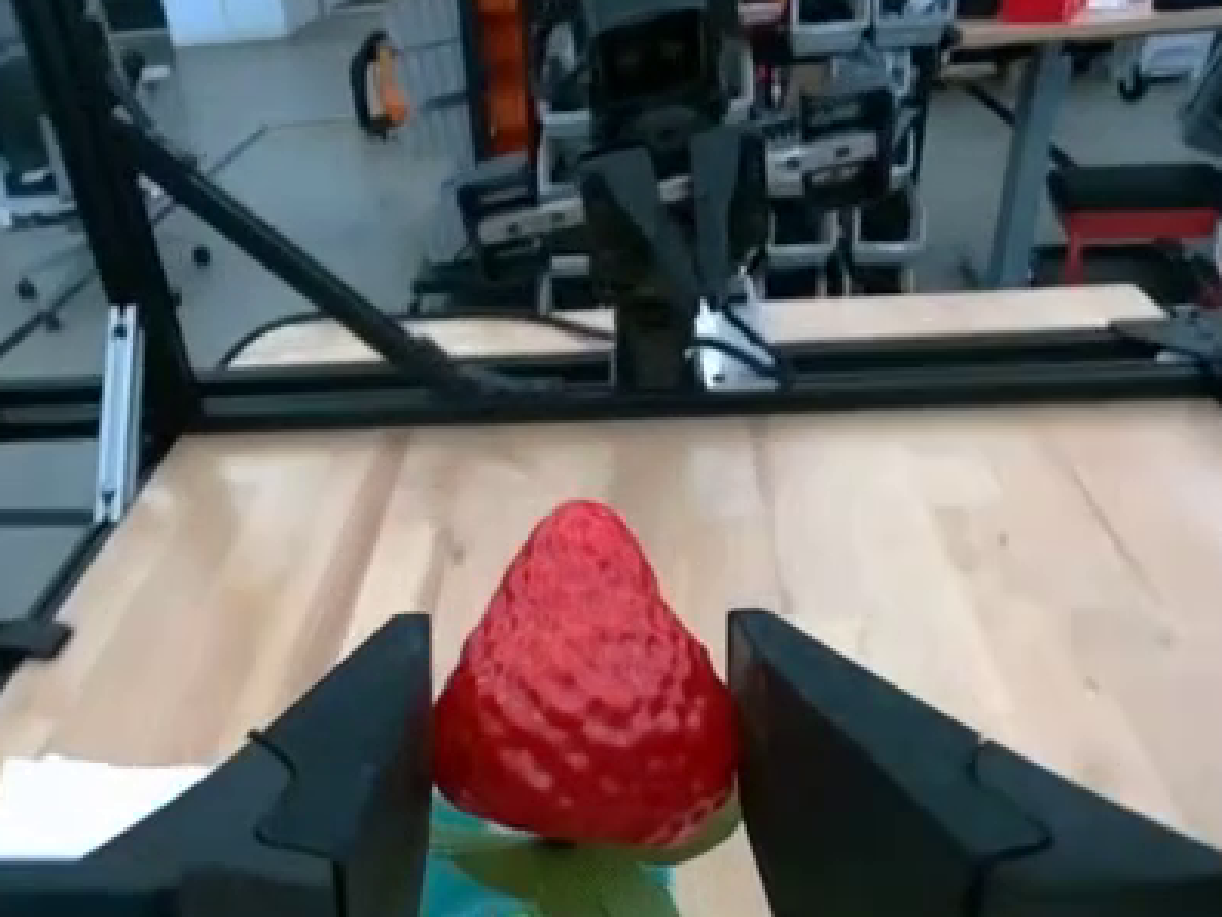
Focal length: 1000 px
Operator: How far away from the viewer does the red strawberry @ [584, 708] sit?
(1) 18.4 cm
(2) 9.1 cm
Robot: (2)
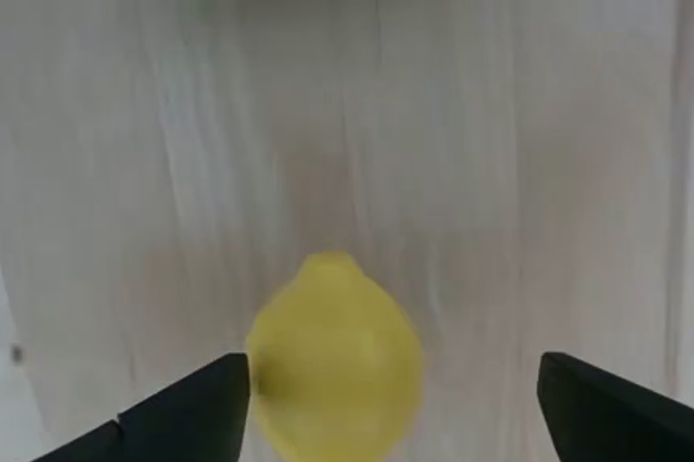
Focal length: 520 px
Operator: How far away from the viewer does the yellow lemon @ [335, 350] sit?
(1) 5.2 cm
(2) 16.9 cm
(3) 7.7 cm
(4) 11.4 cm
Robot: (4)
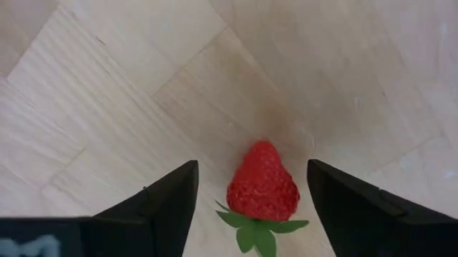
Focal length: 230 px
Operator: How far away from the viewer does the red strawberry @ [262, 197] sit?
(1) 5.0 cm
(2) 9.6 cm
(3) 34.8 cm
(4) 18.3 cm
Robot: (2)
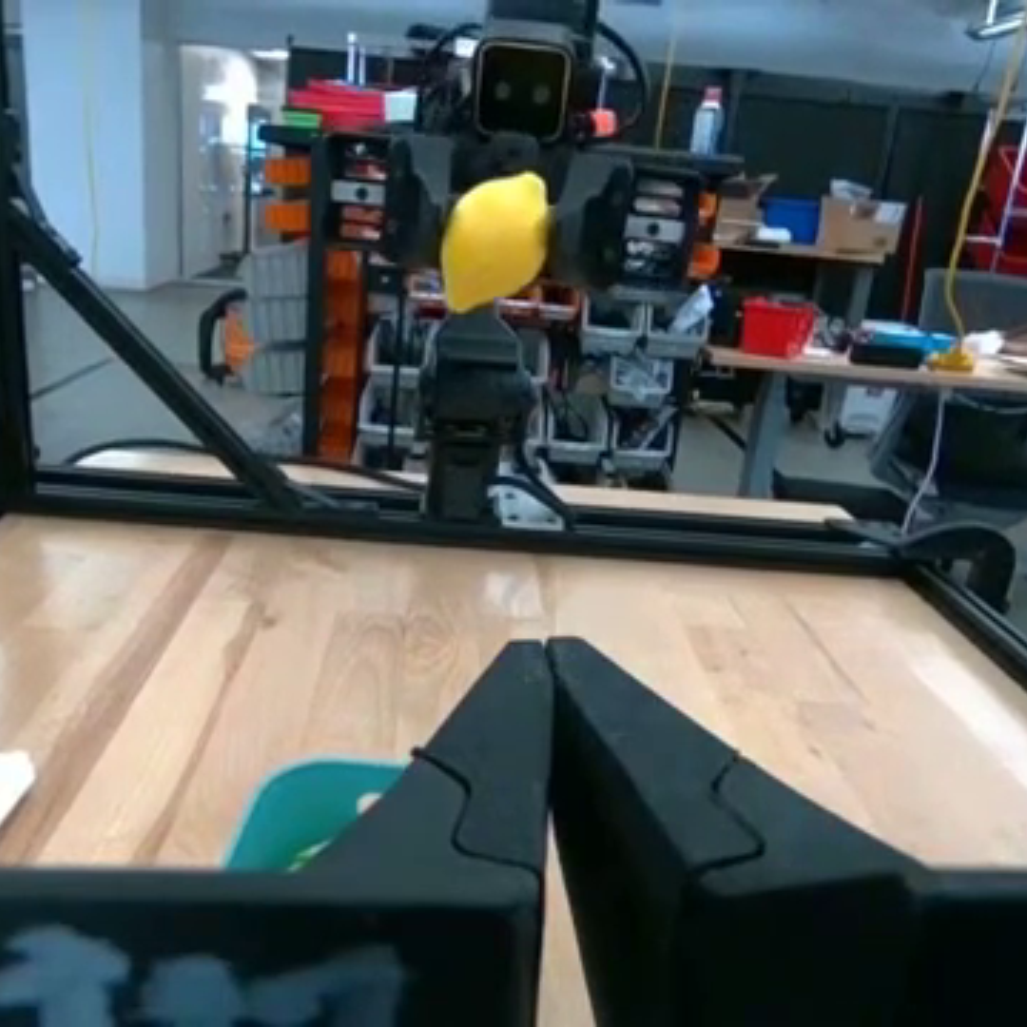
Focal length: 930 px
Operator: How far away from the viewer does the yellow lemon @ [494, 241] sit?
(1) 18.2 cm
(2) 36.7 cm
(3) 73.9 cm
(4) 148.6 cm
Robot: (2)
